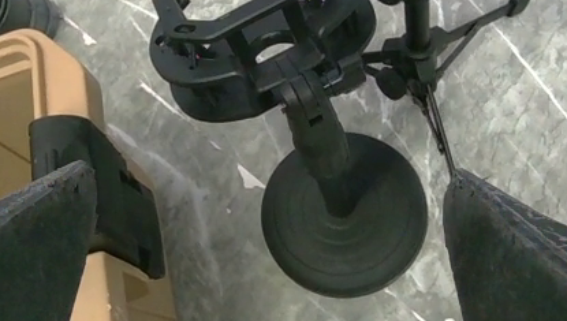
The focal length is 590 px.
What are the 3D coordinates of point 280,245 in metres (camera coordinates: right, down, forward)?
(-0.001, 0.054, 0.390)

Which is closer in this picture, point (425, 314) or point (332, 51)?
point (332, 51)

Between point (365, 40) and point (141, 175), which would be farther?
point (141, 175)

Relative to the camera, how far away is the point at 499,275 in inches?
4.33

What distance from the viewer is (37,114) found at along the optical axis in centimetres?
26.1

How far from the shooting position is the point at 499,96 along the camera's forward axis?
16.16 inches

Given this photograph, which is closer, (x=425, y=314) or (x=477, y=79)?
(x=425, y=314)

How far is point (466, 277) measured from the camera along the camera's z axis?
13.1 cm

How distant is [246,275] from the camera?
402 mm

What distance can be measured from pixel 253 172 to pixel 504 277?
325 millimetres

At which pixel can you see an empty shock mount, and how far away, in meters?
(263, 30), 0.245 meters

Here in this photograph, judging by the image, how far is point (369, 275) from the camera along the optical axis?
37.5 cm

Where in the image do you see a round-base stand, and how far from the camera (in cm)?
[344,215], 38.3 cm

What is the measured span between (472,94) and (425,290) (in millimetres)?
140

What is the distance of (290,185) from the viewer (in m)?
0.40

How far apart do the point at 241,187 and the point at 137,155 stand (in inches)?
3.44

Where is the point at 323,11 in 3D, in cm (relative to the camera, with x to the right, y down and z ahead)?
(1.7, -6.4, 24.8)

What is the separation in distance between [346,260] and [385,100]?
122 mm

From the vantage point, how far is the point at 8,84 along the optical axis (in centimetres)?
29.7
